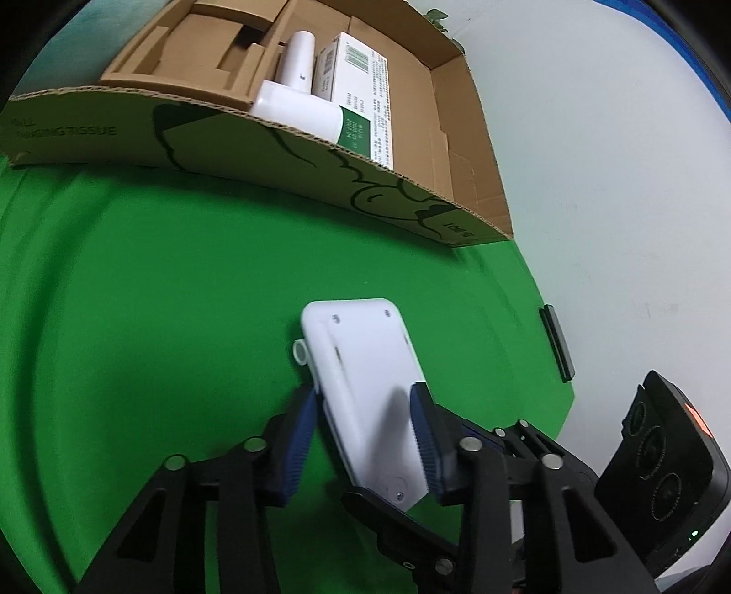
Tell me the distance from the viewpoint to the surface at <348, 87>. around 164 mm
Depth of the surface at <384, 529> from the viewer? around 87 mm
Which is farther from the spot the photo was taken from, the surface at <405, 397> or the surface at <479, 510>? the surface at <405, 397>
Judging from the image, how far is the surface at <479, 510> from the surface at <164, 181>? around 199 mm
Report the depth value at the surface at <350, 471>. around 107 mm
i need the depth for the surface at <333, 326> around 126 mm
